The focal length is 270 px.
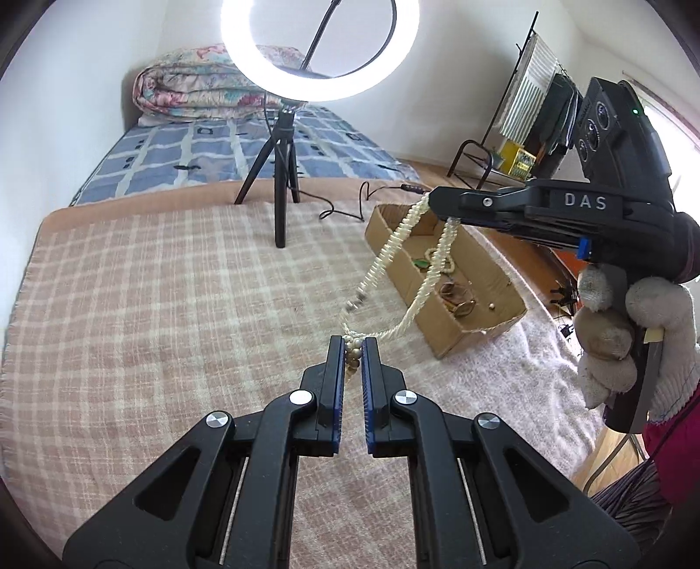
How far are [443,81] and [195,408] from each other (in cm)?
218.9

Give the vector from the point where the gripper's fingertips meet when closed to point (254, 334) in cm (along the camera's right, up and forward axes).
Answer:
(-10.6, -2.9, 14.9)

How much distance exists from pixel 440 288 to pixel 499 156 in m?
1.958

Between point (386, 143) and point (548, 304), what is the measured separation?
4.960 ft

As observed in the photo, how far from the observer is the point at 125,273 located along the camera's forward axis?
27.0cm

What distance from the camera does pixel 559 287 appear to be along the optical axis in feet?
3.864

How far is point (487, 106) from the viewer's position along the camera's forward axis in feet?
5.864

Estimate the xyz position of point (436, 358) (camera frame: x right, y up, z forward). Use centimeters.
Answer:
(10.9, -10.5, 32.0)

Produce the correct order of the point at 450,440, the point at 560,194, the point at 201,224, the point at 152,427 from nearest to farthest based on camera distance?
the point at 450,440 → the point at 560,194 → the point at 152,427 → the point at 201,224

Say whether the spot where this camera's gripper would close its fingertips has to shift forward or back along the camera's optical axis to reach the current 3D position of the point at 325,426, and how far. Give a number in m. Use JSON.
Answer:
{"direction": "back", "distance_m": 0.058}

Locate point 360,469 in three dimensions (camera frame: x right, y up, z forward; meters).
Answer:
(0.009, -0.181, 0.206)

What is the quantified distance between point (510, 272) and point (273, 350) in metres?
0.494

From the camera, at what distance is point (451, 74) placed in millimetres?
1476

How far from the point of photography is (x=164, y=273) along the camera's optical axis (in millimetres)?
294

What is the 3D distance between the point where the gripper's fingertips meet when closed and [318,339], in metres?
0.176

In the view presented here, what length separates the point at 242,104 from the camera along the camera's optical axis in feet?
2.750

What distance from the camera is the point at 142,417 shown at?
17.1 centimetres

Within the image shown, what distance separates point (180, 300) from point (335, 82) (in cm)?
34.3

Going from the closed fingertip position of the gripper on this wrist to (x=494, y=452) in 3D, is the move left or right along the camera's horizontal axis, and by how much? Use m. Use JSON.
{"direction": "right", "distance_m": 0.038}

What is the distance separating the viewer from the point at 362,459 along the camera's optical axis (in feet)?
0.701

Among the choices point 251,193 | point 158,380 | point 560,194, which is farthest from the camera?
point 251,193

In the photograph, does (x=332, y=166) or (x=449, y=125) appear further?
(x=449, y=125)

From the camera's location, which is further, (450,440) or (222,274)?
(222,274)

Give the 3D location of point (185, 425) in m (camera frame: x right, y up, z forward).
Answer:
(-0.153, -0.138, 0.186)

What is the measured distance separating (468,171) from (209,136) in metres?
2.223

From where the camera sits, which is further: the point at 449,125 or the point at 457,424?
the point at 449,125

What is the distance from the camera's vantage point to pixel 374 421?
0.074 metres
